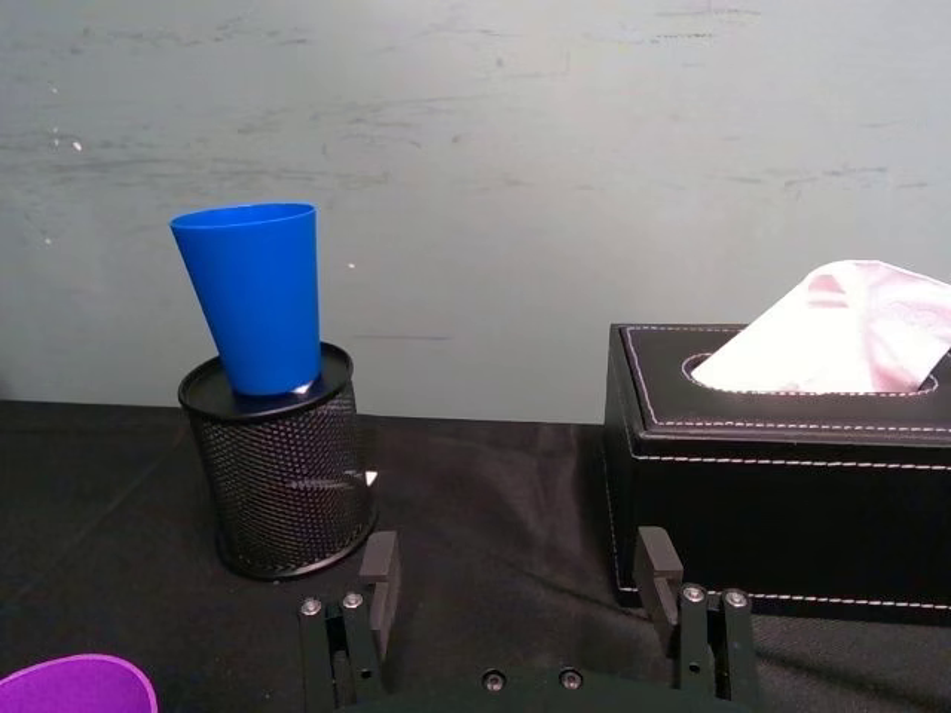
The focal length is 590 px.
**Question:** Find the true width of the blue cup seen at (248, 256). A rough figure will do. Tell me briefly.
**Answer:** Somewhere near 2 inches.

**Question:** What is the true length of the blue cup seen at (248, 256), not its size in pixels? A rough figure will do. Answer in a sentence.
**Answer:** I make the blue cup seen at (248, 256) about 4 inches.

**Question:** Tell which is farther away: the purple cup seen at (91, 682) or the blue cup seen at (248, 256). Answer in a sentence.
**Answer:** The farther one is the blue cup.

